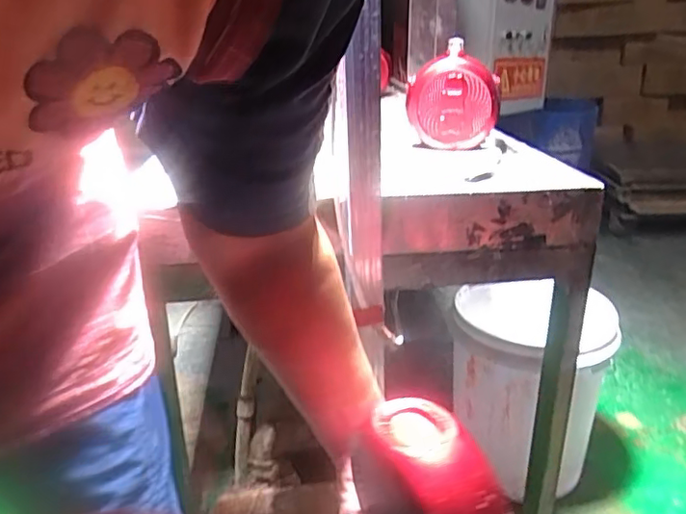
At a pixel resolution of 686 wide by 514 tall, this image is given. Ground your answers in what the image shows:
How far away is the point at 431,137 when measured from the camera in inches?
35.29

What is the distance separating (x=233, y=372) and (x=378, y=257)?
3.936 feet

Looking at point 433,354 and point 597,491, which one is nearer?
point 597,491

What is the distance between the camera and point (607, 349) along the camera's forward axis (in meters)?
1.05

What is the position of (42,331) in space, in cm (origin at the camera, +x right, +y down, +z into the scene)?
(-22.2, 5.5, 44.9)

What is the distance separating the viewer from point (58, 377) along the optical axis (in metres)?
0.46

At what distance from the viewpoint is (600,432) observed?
4.063 feet

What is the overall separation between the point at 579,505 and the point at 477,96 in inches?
31.13

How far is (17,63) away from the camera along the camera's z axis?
0.23m

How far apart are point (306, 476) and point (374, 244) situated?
0.69m

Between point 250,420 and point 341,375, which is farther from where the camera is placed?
point 250,420

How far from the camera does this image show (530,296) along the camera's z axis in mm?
1214

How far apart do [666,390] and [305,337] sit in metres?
1.26

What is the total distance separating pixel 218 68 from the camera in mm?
266

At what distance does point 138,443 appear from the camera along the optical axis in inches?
19.93

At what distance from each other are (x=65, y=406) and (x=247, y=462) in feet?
2.52

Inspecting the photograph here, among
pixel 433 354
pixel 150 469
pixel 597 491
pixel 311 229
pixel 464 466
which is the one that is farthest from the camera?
pixel 433 354

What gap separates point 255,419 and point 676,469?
850mm

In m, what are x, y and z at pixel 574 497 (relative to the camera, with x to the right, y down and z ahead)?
(0.444, 0.460, 1.133)

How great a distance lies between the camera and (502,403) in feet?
3.42

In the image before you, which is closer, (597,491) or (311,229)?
(311,229)

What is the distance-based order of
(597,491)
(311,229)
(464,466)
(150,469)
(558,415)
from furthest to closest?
(597,491), (558,415), (150,469), (311,229), (464,466)

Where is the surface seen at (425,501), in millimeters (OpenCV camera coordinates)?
(48, 143, 350)
